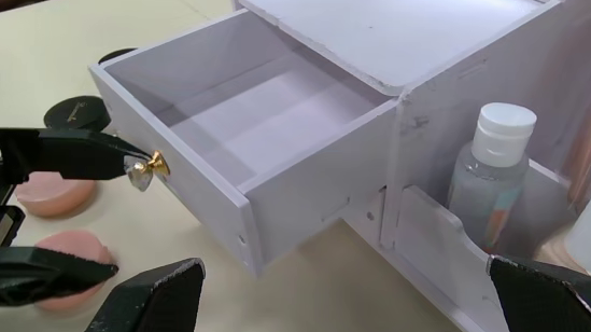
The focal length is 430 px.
How broad is the white bottle cap at 505,123?
That'd be about 0.8 inches.
Estimate how far from the lens the drawer at 272,139 is.
9.3 inches from the camera.
